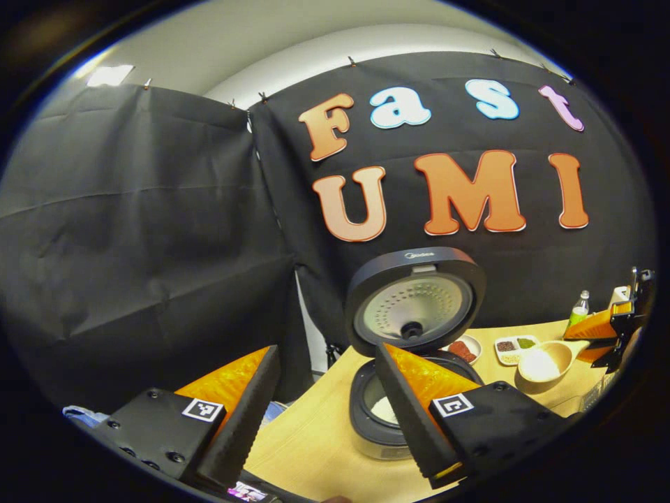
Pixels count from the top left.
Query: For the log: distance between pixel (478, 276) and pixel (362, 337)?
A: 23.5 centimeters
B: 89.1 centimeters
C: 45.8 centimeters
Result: A
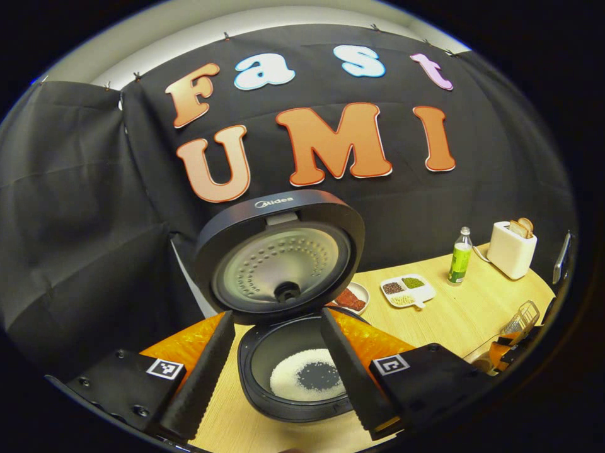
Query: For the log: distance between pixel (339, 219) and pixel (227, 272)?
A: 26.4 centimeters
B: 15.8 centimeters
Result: B
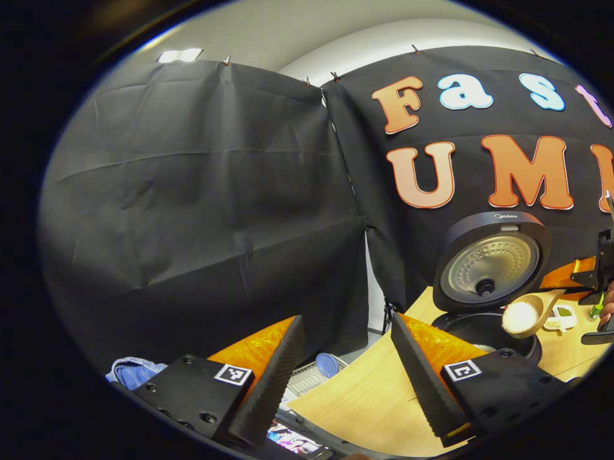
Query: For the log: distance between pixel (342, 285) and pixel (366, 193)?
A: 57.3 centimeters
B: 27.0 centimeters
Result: A
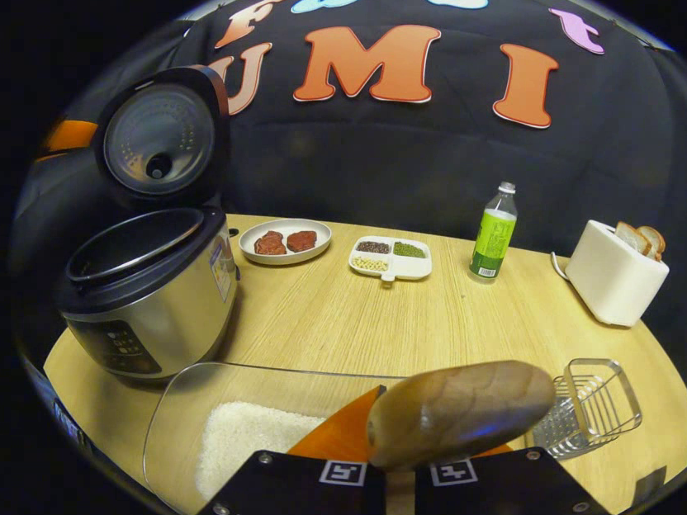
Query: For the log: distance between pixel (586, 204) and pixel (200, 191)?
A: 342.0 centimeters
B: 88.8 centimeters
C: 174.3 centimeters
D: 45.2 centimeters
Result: B
